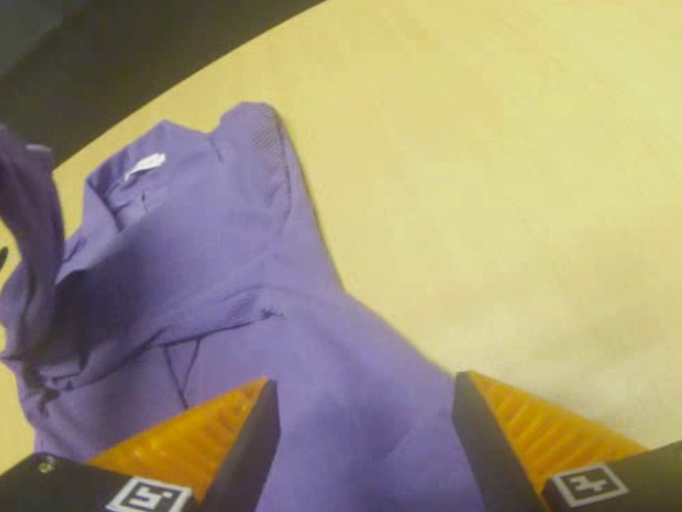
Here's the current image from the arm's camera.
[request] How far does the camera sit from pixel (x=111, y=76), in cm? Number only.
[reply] 47.8
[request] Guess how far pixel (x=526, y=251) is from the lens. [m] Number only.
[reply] 0.234
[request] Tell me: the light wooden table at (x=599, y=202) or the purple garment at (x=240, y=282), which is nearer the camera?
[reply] light wooden table
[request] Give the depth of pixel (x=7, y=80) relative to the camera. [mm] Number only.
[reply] 436
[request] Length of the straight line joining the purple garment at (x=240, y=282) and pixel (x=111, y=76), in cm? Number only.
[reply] 41.1
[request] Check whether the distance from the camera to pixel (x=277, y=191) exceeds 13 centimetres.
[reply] Yep
